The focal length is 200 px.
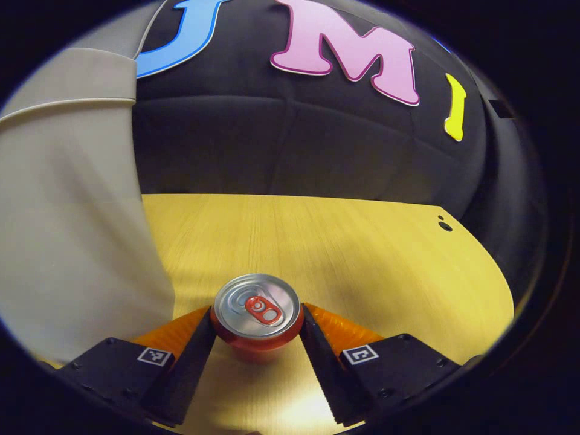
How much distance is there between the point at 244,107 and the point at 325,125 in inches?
6.59

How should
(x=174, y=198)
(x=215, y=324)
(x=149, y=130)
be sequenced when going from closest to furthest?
(x=215, y=324)
(x=149, y=130)
(x=174, y=198)

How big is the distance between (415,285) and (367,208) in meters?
0.278

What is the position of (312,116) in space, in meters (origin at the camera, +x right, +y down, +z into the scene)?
(0.054, -0.227, 0.340)

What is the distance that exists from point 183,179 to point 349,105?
414mm

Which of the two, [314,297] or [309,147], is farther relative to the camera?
[309,147]

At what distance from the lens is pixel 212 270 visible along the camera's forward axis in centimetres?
25.3

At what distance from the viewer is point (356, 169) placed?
1.491 ft

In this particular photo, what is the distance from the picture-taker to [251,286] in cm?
11.7

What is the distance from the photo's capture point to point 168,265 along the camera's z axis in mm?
239

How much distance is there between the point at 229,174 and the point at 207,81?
24.3 centimetres

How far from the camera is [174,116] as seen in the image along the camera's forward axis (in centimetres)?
27.8

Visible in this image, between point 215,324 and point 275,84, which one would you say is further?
point 275,84

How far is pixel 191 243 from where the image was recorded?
0.290 metres

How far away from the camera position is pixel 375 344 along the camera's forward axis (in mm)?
68

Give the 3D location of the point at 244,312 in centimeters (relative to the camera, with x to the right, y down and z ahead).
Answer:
(-2.6, 6.7, 10.4)

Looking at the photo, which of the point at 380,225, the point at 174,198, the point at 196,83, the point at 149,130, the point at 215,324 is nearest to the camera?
the point at 215,324

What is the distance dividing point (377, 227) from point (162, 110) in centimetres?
54.6

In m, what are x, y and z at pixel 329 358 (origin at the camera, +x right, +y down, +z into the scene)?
(0.024, 0.079, 0.071)

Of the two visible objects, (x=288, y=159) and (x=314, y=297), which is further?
(x=288, y=159)

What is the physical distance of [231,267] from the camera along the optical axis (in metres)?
0.266

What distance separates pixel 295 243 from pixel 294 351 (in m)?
0.211

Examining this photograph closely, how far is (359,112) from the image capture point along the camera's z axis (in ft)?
1.105
